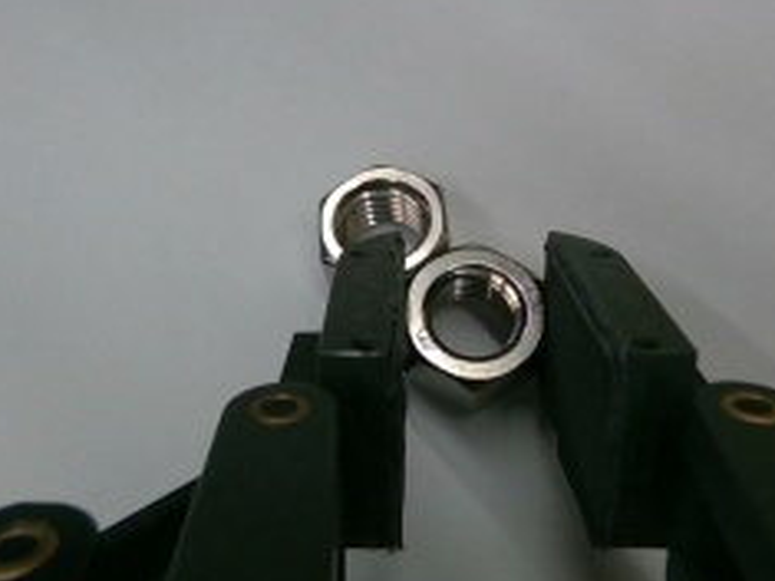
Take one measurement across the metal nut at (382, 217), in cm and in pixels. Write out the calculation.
Actual span: about 1.8 cm
Edge pixels: (321, 217), (446, 217)
Apparent span = 446 - 321 = 125 px
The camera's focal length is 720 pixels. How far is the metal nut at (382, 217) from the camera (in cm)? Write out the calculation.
Distance from the camera = focal length * actual span / apparent span = 720 * 1.8 / 125 = 10.4 cm
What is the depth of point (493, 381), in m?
0.086
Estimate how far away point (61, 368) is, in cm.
11.6
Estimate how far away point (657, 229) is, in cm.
11.9
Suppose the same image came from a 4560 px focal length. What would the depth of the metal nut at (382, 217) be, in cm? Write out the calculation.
Distance from the camera = focal length * actual span / apparent span = 4560 * 1.8 / 125 = 65.7 cm
